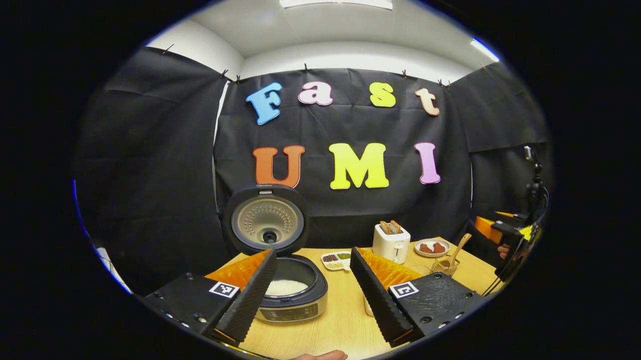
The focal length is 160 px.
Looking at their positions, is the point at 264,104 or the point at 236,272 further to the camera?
the point at 264,104

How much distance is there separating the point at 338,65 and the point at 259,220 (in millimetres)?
1314

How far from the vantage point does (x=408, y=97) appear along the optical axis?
81.6 centimetres

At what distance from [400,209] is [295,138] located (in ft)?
2.49

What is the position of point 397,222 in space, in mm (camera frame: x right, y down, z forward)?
(446, 262, 812)

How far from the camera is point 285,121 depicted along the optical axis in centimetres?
88.7

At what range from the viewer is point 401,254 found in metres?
0.49

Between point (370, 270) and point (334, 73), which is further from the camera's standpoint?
point (334, 73)

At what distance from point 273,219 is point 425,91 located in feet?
4.27

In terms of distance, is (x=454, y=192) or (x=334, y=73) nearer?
(x=454, y=192)

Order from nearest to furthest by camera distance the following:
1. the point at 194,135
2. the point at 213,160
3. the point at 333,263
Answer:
1. the point at 333,263
2. the point at 194,135
3. the point at 213,160

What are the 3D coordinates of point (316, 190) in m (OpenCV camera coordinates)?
(-0.016, 0.048, 0.861)

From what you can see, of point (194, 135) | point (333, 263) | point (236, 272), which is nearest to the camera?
point (236, 272)

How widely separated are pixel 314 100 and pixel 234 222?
0.90m

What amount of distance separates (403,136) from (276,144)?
75.2cm

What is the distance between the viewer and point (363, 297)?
13.55 inches

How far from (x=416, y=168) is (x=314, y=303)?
0.89 metres

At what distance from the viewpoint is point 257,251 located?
1.251 feet

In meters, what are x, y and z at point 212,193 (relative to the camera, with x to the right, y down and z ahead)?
(-0.648, 0.079, 0.817)

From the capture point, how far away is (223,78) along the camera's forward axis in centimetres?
78.3

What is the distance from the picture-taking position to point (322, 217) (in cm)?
84.5

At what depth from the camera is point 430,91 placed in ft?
2.57

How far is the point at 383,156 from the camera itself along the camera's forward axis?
0.85 metres
